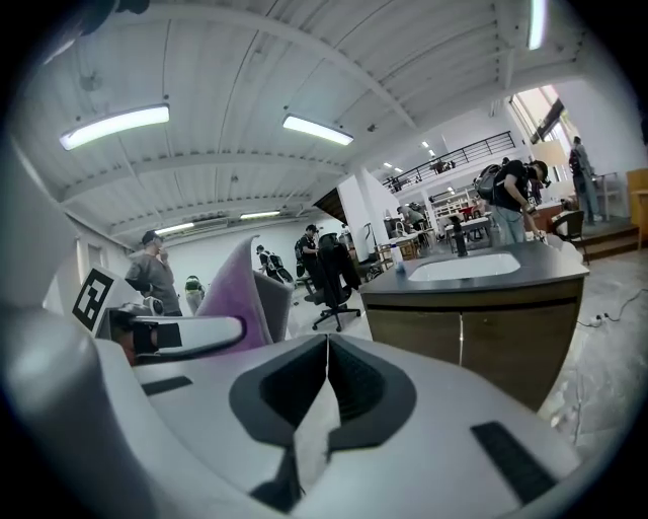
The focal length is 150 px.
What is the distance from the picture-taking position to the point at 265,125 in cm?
163.1

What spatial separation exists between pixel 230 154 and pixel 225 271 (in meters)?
2.83

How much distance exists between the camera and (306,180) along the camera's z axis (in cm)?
380.2

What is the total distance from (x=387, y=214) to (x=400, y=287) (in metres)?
5.38

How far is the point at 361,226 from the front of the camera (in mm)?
4298

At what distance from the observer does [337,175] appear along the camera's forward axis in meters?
3.69

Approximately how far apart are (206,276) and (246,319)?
5320 mm

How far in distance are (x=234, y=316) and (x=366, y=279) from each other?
344.9 cm

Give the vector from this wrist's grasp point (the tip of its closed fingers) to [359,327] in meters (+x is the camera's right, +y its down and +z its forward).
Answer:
(0.390, 0.748, 1.598)

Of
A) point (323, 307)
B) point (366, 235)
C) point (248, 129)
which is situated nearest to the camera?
point (248, 129)

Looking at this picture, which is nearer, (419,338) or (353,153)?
(419,338)

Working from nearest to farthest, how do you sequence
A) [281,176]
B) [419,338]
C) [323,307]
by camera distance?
[419,338] < [323,307] < [281,176]

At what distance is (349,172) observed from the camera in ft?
11.25

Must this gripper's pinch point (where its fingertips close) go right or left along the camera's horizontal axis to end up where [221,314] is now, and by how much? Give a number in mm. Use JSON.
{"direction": "left", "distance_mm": 102}

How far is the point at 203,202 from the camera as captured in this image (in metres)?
2.87

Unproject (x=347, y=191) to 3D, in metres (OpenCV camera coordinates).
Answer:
(0.588, -2.014, 4.197)

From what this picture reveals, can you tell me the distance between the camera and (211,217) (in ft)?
12.32

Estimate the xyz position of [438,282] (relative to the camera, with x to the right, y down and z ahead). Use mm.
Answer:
(389, 77, 463)

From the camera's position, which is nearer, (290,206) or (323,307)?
(323,307)

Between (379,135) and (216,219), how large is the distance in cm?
464.3

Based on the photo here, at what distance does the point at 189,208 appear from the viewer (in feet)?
9.06

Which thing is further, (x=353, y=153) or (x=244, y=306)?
(x=353, y=153)

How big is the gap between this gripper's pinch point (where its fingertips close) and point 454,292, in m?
0.47

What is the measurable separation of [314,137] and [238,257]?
2954mm

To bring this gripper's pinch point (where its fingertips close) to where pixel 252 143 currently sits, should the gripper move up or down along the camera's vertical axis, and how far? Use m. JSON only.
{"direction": "up", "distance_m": 1.870}

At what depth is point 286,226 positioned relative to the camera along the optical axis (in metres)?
5.32

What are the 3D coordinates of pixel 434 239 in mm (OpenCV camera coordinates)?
(3078, -592, 3844)
